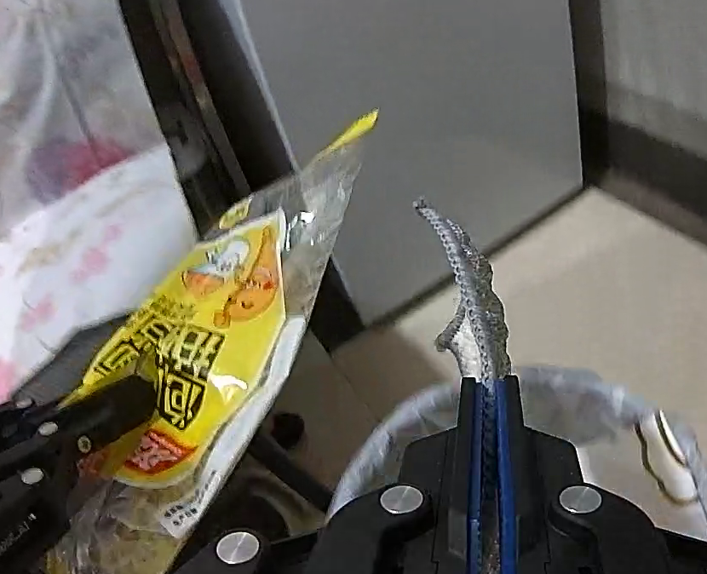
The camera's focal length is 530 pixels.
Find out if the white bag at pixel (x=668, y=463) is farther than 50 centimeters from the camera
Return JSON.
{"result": false}
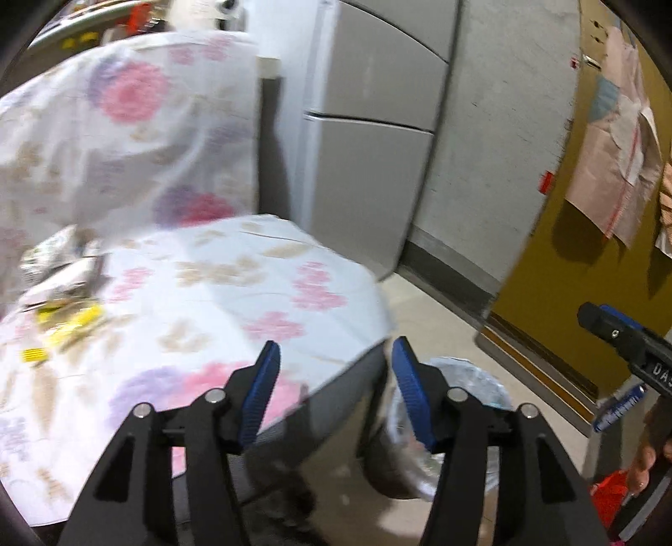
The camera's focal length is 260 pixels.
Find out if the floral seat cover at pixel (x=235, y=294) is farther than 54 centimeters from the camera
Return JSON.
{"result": false}
